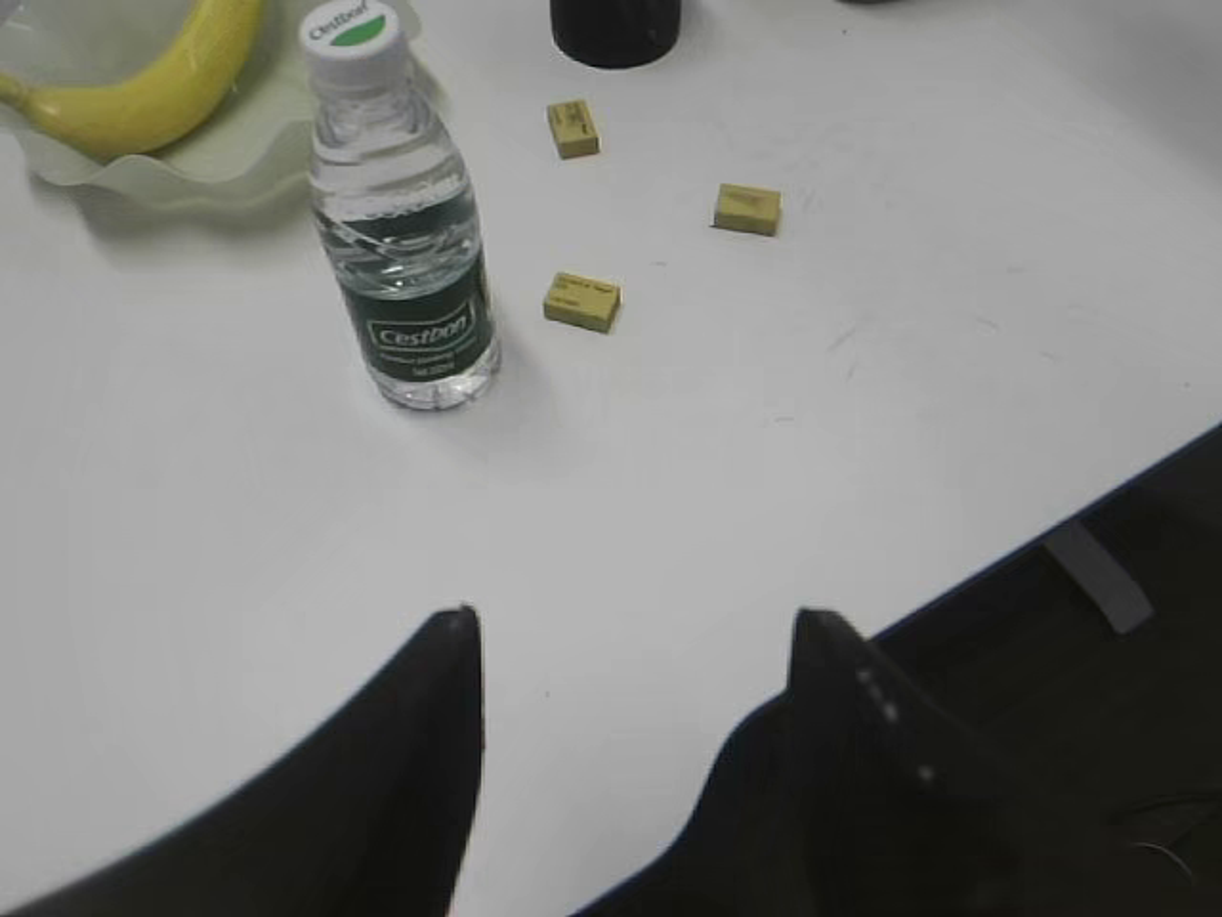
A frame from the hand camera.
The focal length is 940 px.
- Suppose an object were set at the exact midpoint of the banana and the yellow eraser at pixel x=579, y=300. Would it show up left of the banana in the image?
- No.
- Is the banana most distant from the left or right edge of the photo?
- Right.
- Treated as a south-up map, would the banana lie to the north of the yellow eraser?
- No.
